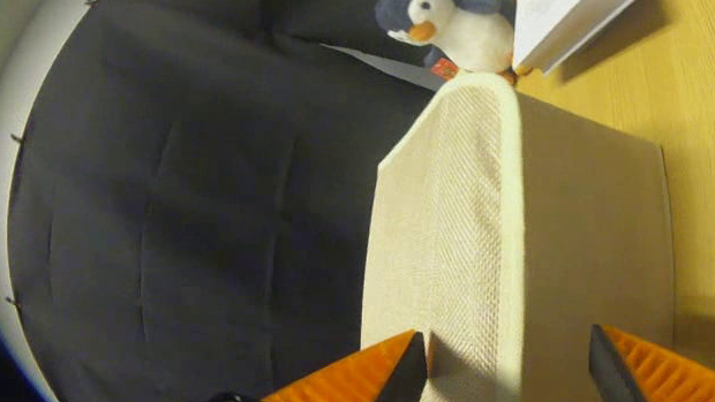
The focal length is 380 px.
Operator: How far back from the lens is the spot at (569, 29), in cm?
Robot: Its depth is about 25.7 cm.
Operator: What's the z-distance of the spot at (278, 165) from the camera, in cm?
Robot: About 101.3 cm from the camera.
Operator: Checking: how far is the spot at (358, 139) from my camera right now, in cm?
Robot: I'd say 107.2 cm.
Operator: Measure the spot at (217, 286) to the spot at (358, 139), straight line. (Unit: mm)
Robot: It comes to 598 mm.
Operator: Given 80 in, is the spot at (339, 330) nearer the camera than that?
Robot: Yes.
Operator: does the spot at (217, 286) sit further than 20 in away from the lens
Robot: Yes.
